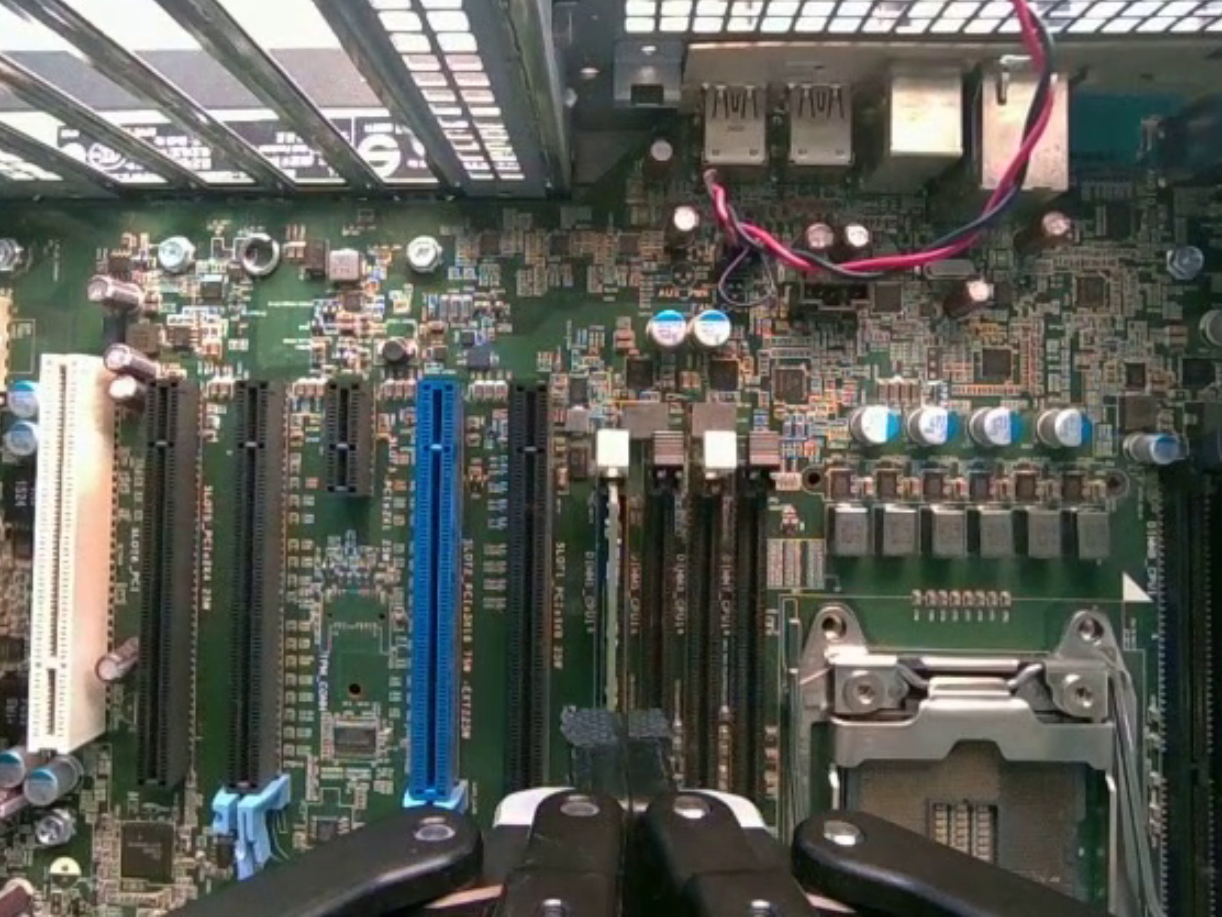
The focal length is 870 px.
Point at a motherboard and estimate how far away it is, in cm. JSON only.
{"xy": [478, 487], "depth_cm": 19.6}
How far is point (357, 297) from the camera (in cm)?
19.9
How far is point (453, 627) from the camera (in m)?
0.189
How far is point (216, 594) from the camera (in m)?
0.197
